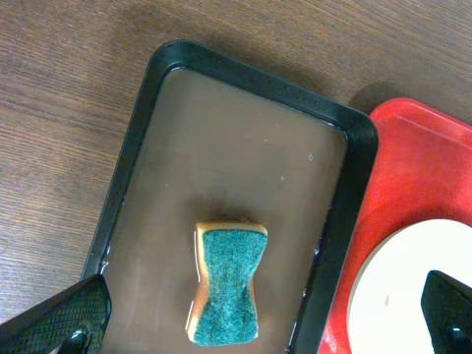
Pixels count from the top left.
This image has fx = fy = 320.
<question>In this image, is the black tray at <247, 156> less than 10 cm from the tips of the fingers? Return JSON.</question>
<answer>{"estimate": false}</answer>
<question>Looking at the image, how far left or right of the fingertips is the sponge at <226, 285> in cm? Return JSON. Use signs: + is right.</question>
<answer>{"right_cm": -3.1}</answer>
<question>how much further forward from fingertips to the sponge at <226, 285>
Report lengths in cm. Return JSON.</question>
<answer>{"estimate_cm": 11.1}</answer>
